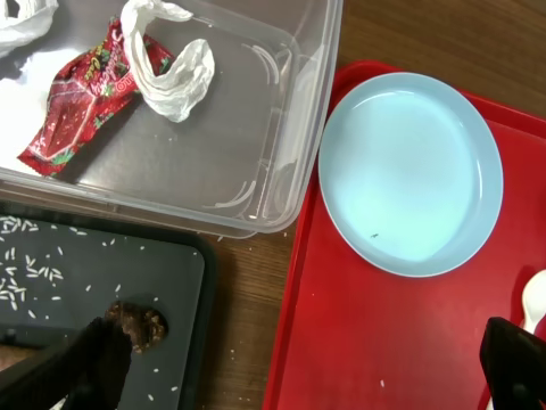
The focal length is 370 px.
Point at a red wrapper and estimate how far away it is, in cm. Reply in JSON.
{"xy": [93, 89], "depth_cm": 27.2}
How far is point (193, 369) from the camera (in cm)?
28.3
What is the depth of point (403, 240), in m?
0.338
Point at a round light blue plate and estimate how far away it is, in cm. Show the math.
Position in the image: (410, 163)
Edges: (410, 74), (410, 276)
Size in the image = 276 − 74 = 202 px
Physical size ≈ 18.5 cm
Depth = focal length × physical size ÷ size in the image = 370 × 18.5 ÷ 202 = 33.9 cm
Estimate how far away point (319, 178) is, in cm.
30.7
